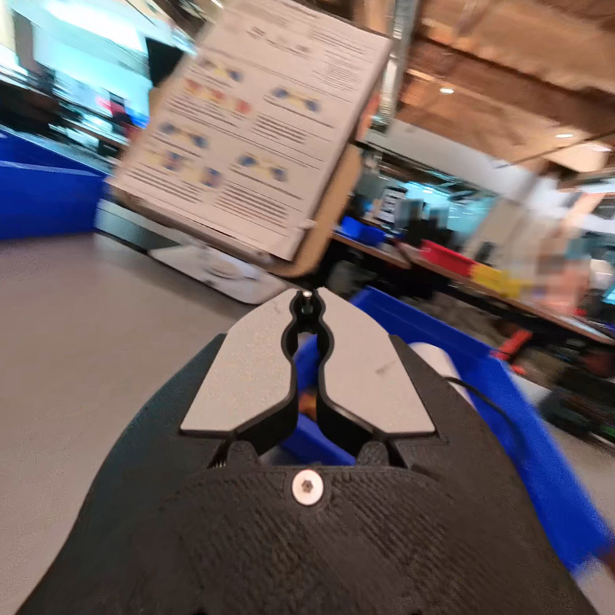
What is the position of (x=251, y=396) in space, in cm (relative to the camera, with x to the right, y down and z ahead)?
(-1.6, 2.5, 7.2)

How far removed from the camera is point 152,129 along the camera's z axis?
39.4 cm

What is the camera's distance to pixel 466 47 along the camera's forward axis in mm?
3803

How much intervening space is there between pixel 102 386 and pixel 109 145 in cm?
231.9

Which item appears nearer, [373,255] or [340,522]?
[340,522]

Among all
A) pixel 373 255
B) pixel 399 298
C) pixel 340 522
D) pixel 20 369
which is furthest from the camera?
pixel 399 298

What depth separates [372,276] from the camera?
206.7 cm

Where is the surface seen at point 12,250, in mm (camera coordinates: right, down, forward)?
(-387, -74, 338)

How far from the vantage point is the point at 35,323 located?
0.254 metres

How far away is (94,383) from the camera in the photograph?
0.222 meters

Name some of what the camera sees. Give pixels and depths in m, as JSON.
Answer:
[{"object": "black knob", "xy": [305, 307], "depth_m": 0.126}, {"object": "blue bin", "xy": [499, 399], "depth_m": 0.301}]

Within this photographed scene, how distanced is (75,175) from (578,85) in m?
6.079

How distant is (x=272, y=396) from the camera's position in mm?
72

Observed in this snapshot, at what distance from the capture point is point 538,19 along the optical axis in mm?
2882

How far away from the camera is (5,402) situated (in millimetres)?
186

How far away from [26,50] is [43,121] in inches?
22.58

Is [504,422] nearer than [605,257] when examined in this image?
Yes

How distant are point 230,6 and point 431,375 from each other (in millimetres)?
660
